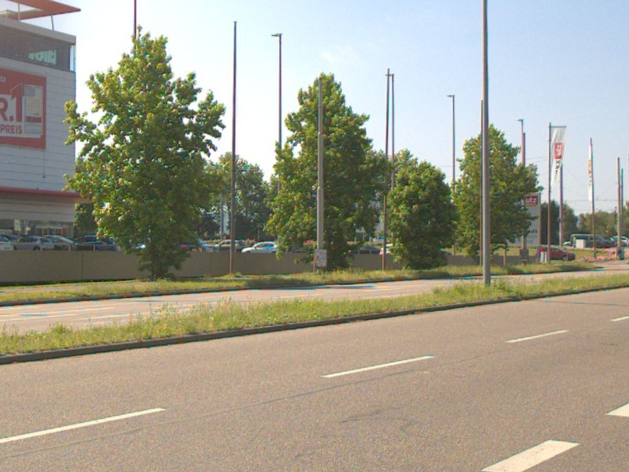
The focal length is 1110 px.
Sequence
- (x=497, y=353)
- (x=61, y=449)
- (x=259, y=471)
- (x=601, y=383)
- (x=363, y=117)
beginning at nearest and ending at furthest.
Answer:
1. (x=259, y=471)
2. (x=61, y=449)
3. (x=601, y=383)
4. (x=497, y=353)
5. (x=363, y=117)

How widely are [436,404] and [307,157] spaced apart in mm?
49796

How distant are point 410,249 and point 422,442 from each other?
209 ft

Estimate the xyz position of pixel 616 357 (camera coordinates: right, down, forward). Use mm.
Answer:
(4157, 1600, 15782)

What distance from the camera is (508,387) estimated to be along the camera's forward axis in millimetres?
12118

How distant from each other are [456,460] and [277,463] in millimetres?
1306

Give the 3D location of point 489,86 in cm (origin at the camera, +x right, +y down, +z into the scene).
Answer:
(460, -375, 2966)

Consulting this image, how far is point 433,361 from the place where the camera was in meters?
14.8

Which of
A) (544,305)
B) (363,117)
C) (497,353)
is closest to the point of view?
(497,353)

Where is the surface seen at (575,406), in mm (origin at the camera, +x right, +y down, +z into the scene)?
(2488, 1558, 10900)

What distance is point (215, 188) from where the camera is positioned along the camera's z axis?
4707 cm

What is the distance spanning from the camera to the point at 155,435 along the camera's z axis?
8961 millimetres

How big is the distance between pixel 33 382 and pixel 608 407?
587cm

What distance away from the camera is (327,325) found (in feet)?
65.2

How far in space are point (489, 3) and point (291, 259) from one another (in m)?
40.0

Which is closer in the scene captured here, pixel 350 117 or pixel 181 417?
pixel 181 417

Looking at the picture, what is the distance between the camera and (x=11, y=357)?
1331 cm

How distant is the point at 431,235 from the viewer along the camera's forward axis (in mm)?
72471

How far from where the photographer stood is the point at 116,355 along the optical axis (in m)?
14.5

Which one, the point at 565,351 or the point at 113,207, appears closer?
the point at 565,351

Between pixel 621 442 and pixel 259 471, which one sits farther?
pixel 621 442

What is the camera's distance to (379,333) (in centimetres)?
1870

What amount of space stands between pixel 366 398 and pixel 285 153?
169ft
